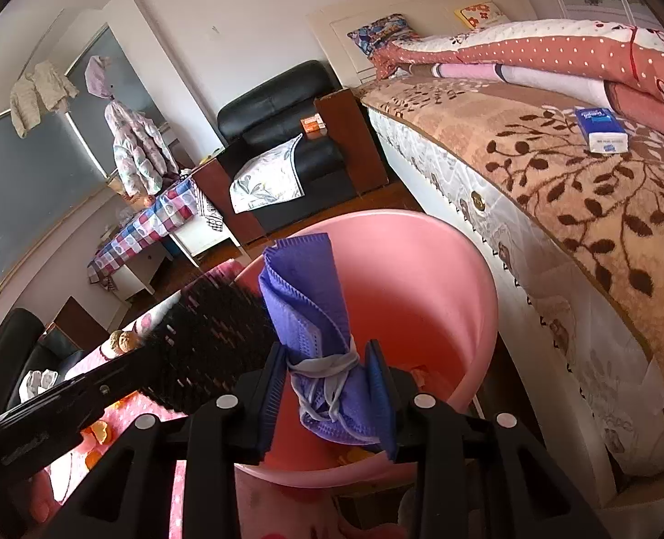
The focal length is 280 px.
Is it the spot at x=488, y=162 or the spot at x=465, y=289 that's closer to the camera? -> the spot at x=465, y=289
From where this photo was taken, how far away is the spot at x=111, y=390? -> 0.091 m
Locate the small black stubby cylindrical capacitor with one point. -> small black stubby cylindrical capacitor not visible
